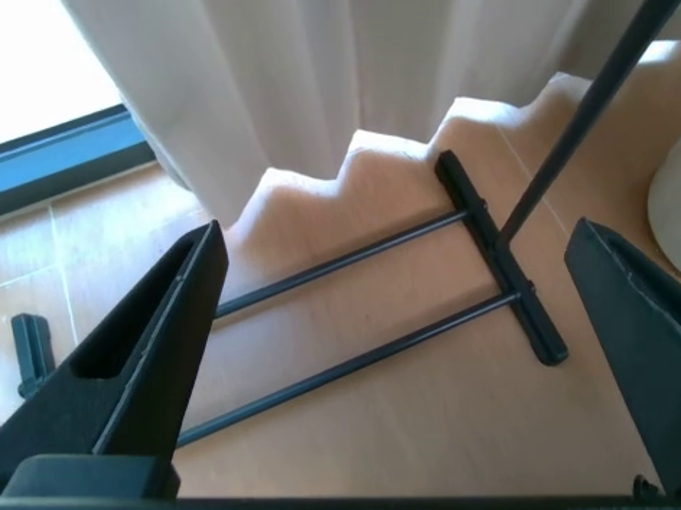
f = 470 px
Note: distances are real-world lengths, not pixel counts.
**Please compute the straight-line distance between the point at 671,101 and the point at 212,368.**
100.9 centimetres.

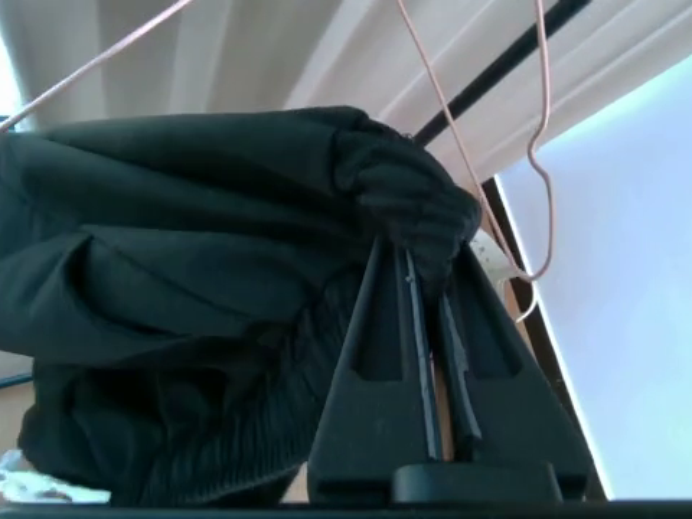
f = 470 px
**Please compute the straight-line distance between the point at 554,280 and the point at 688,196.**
52.0 centimetres.

